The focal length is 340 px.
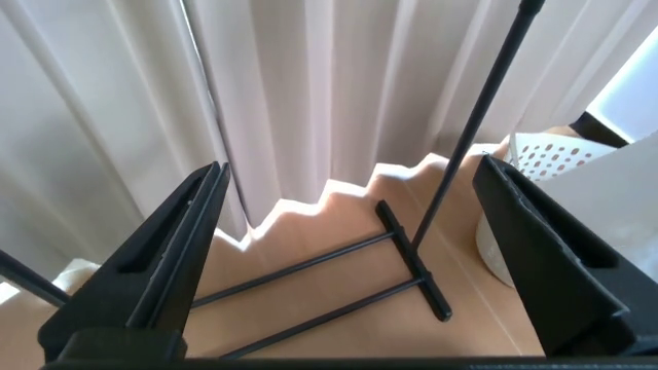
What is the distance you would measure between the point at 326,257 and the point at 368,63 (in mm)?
566

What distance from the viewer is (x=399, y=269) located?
101.8cm

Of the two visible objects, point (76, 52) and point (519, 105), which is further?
point (519, 105)

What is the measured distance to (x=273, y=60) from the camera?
695mm

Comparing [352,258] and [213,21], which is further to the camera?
[352,258]

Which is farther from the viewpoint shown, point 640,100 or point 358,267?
point 640,100

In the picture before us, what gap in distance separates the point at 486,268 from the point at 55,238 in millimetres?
1191

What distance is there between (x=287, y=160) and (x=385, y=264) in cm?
43.1

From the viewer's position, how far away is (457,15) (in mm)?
775

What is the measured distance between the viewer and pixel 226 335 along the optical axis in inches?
35.03

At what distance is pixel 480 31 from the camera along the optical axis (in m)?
0.853

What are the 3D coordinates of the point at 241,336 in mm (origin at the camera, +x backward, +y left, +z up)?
(-890, 231, -399)

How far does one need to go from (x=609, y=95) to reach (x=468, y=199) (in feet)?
2.335

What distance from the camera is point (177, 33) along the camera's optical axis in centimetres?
52.8

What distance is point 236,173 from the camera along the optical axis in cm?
82.4

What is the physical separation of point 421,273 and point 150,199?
0.753m

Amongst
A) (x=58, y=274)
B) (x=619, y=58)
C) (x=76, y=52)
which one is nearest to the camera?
(x=76, y=52)

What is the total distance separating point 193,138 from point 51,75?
256mm

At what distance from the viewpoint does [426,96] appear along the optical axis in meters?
0.960

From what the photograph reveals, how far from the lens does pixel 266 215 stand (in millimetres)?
1070

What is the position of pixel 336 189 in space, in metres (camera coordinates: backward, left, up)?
(-1.185, -0.031, -0.010)

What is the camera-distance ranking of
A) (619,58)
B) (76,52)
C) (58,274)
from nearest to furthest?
(76,52) → (58,274) → (619,58)

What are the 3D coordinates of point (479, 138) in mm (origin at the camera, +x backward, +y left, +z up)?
(-1257, -568, 182)
